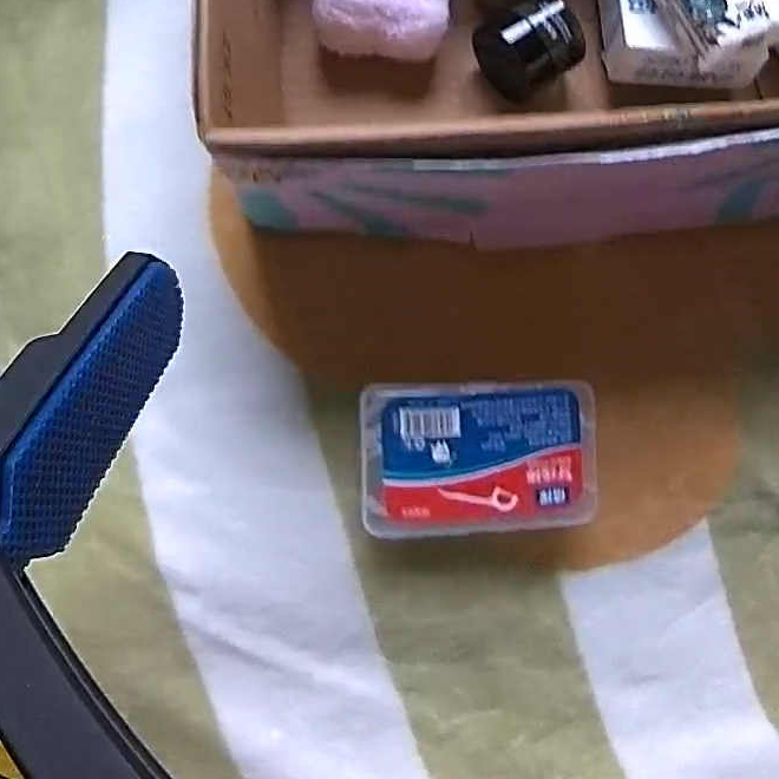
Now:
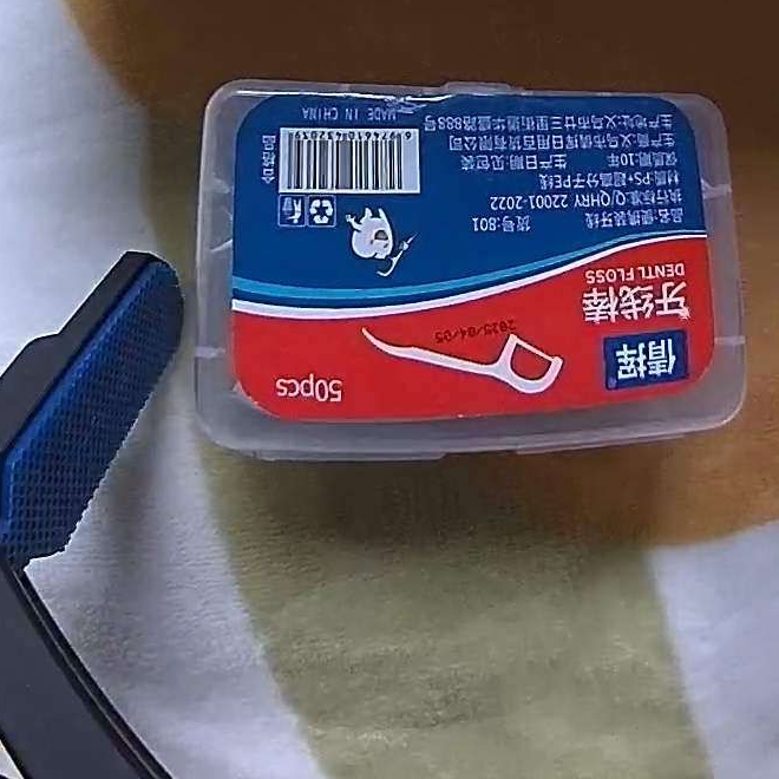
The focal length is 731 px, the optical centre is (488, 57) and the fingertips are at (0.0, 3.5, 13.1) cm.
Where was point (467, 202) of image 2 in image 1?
[479, 437]
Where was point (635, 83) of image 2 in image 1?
[554, 373]
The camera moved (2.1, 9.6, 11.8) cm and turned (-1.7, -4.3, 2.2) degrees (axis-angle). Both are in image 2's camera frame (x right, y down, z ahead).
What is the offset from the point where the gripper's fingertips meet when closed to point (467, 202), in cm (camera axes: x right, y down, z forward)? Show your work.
In image 1: (479, 437)
Lens distortion: too large to triangulate
Depth by eye ~ 9.8 cm
Right of the camera = (x - centre x) * depth / focal length = (467 - 488) * 9.8 / 731 = -0.3 cm
Down from the camera = (y - centre y) * depth / focal length = (202 - 57) * 9.8 / 731 = 1.9 cm
Offset = (right, down, depth) - fingertips = (-0.3, 1.9, 9.8) - (0.0, 3.5, 13.1) = (-0.3, -1.6, -3.3) cm
If I closed now, would that point be between the fingertips? no
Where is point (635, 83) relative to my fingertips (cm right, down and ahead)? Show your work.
In image 1: (554, 373)
Lens distortion: too large to triangulate
Depth by eye ~ 14.1 cm
Right of the camera = (x - centre x) * depth / focal length = (635 - 488) * 14.1 / 731 = 2.8 cm
Down from the camera = (y - centre y) * depth / focal length = (83 - 57) * 14.1 / 731 = 0.5 cm
Offset = (right, down, depth) - fingertips = (2.8, 0.5, 14.1) - (0.0, 3.5, 13.1) = (2.8, -3.0, 1.0) cm
If I closed now, would that point be between the fingertips? no
